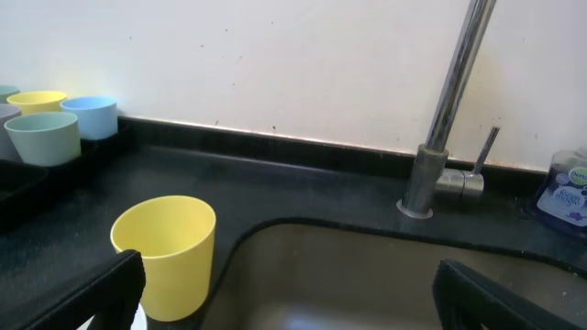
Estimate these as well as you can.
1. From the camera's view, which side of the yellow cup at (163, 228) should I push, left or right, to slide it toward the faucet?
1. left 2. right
1
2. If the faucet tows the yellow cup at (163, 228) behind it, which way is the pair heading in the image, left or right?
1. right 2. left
1
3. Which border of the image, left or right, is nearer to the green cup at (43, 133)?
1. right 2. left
2
